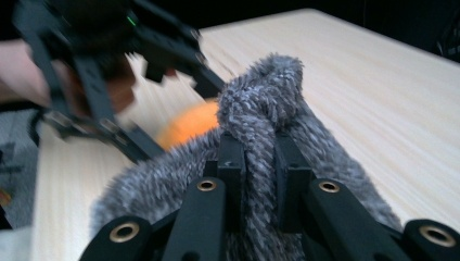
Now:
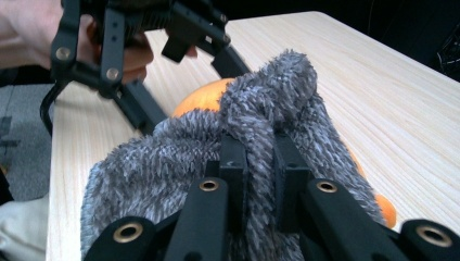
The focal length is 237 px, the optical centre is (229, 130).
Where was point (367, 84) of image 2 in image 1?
[368, 78]
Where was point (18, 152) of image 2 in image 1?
[23, 178]
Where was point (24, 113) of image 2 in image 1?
[27, 138]
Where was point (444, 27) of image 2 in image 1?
[441, 17]
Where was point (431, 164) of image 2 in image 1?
[448, 157]
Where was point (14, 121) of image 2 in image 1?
[18, 146]
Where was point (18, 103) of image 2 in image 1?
[22, 128]
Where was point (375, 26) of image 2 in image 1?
[371, 22]
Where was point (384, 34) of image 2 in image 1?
[381, 29]
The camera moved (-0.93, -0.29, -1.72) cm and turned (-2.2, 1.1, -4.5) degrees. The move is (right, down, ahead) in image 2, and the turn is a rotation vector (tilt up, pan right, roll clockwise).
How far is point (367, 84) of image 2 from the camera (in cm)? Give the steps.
In image 1: (368, 78)
Lens distortion: small
Without the rotation = (368, 78) rotated by (2.2, -1.1, 4.5) degrees = (367, 80)
Disparity in y = 80 - 84 = -4 px, too small to triangulate
Depth by eye ≈ 38.2 cm
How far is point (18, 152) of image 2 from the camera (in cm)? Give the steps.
In image 1: (23, 178)
Lens distortion: small
Without the rotation = (23, 178) rotated by (2.2, -1.1, 4.5) degrees = (13, 153)
Disparity in x = 13 - 18 = -5 px, too small to triangulate
Depth by eye ≈ 110.6 cm
